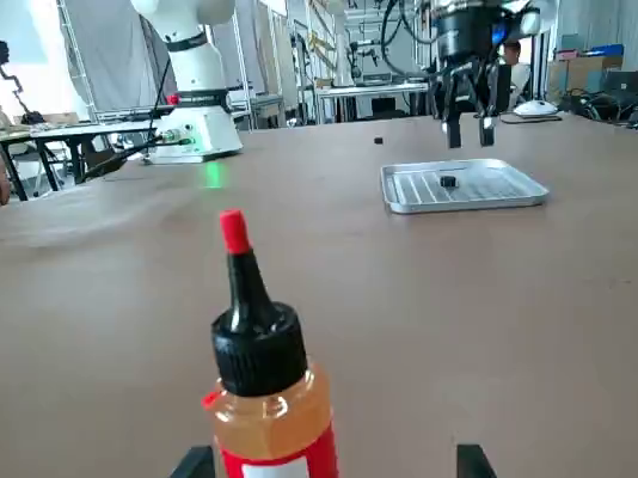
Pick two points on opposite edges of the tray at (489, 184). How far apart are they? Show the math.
True span ≈ 20.1 cm
Opposite edges: (383, 189), (534, 181)
Apparent span = sqrt((534 - 383)^2 + (189 - 181)^2) = 151 px
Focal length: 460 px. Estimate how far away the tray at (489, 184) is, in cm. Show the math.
Distance from the camera = focal length * true span / apparent span = 460 * 20.1 / 151 = 61.2 cm
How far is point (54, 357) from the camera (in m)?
0.31
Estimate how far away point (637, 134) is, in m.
0.99
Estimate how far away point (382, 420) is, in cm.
23.0
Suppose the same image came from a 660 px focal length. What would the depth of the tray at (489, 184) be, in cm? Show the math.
Distance from the camera = focal length * true span / apparent span = 660 * 20.1 / 151 = 87.9 cm
